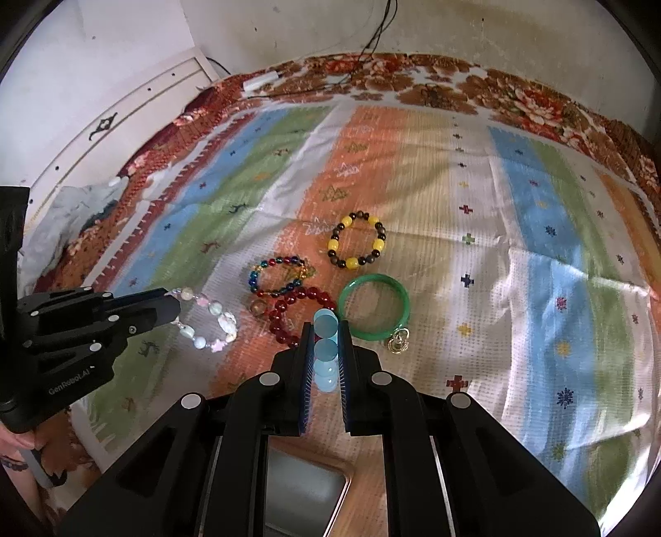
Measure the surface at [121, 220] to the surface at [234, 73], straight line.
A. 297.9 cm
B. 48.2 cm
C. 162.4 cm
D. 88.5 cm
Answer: D
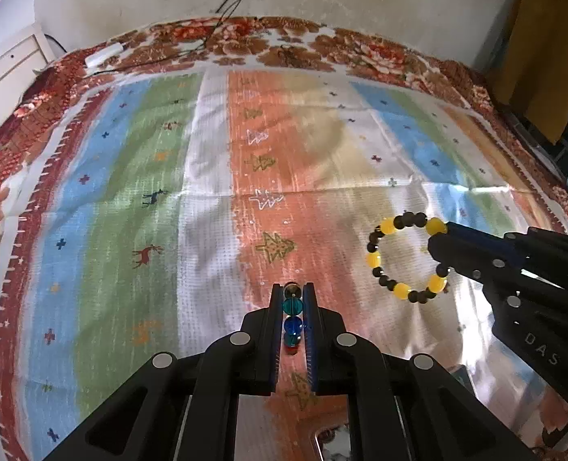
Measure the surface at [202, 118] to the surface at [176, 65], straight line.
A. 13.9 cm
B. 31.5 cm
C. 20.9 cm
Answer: B
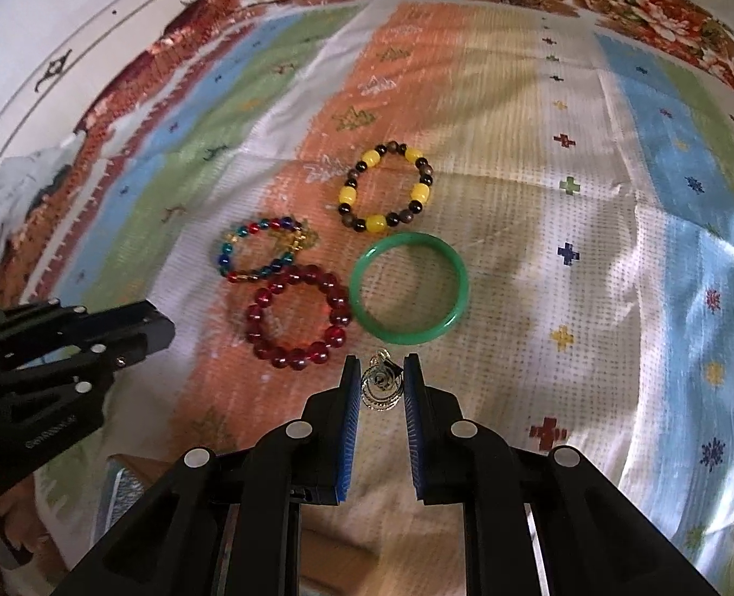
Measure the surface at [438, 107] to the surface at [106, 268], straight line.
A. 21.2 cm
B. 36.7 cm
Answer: B
